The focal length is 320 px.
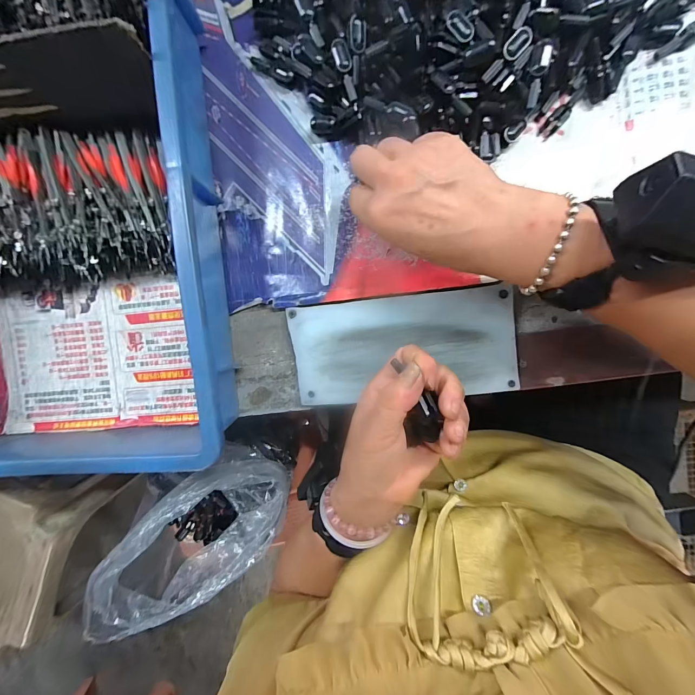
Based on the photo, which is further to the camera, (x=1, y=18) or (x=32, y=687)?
(x=32, y=687)

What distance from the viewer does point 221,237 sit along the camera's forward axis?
0.306 metres

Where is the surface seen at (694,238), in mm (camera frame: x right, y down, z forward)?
(158, -50, 147)

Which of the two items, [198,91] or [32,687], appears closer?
[198,91]

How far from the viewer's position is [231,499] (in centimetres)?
44.5

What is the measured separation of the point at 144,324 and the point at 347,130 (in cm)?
26.3

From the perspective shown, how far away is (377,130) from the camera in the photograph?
266 mm

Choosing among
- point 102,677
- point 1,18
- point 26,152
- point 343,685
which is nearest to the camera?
point 343,685

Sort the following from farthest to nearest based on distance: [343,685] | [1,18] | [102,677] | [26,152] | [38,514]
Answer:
1. [102,677]
2. [38,514]
3. [26,152]
4. [1,18]
5. [343,685]

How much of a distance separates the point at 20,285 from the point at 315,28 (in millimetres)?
368

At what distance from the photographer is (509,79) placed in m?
0.245

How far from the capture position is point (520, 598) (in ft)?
0.717

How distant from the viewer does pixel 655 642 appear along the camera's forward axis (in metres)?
0.167

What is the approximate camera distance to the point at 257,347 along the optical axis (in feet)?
1.030

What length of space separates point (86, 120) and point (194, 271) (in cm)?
16.9

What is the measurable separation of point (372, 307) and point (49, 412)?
35.3 cm

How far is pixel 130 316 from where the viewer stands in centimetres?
31.8

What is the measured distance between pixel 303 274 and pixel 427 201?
5.41 inches

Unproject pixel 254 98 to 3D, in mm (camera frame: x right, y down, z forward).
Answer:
(-86, -230, 298)

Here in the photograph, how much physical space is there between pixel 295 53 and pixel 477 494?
433mm

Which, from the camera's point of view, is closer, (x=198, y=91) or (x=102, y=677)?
(x=198, y=91)

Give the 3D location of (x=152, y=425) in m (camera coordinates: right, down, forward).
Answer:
(-0.190, 0.076, 0.315)

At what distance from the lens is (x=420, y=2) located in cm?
25.5
